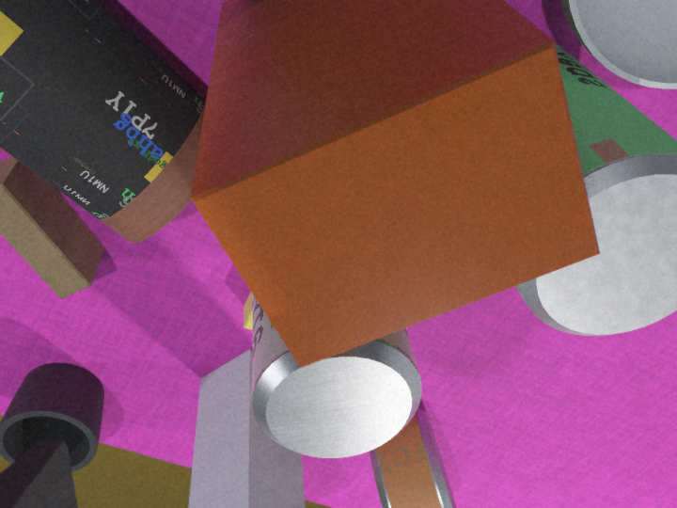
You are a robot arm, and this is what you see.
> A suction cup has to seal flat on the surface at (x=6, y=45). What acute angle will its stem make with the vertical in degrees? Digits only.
22
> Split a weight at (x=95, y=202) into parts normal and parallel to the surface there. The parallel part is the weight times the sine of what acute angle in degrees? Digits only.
30
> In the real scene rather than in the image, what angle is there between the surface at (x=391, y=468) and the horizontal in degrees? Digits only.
72
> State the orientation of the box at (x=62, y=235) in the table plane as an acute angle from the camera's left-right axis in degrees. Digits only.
66
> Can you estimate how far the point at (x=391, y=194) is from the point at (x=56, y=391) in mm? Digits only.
265
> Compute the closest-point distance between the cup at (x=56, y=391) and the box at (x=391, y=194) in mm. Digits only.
177
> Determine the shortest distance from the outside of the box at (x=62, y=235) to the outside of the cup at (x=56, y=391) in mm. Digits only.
67
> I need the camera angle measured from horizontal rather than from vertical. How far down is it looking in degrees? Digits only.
55
